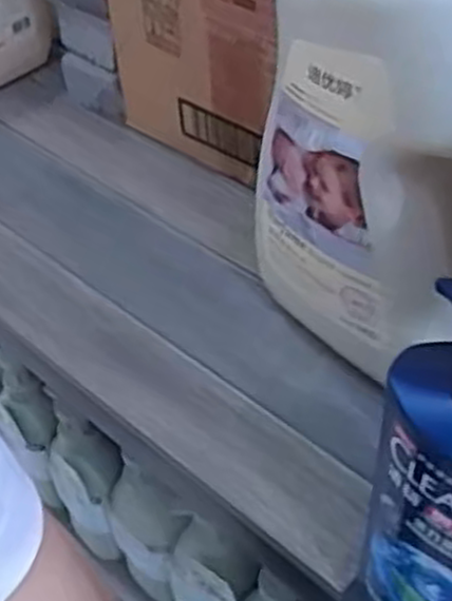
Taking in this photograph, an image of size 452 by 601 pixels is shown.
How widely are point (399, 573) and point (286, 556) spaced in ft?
0.379

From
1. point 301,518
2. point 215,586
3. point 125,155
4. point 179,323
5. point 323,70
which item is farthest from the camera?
point 125,155

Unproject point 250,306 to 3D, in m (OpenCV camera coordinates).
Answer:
(0.020, 0.005, 0.647)

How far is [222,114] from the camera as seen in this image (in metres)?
0.713

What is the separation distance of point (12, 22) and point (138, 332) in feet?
1.326

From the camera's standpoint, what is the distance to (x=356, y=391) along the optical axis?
57.9 cm

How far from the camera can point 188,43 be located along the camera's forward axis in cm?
69.2

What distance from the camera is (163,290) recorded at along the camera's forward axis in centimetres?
66.8

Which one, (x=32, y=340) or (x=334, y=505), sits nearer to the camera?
(x=334, y=505)

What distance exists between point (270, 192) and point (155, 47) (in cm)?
25.0

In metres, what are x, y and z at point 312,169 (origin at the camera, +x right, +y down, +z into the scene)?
(0.052, -0.079, 0.491)

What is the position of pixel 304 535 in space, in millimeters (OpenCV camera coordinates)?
(48, 144, 501)

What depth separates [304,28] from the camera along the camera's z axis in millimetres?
443

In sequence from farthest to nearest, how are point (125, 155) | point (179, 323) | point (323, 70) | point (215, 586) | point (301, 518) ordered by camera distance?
point (125, 155), point (215, 586), point (179, 323), point (301, 518), point (323, 70)

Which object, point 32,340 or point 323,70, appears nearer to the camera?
point 323,70

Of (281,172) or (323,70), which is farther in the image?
(281,172)

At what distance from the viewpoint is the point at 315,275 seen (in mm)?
550

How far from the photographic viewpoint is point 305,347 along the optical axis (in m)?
0.607

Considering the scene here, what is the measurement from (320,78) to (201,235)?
0.288m

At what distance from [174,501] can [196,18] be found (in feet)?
1.312

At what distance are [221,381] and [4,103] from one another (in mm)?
446

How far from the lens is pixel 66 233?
0.729 meters

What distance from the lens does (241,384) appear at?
59.1 centimetres
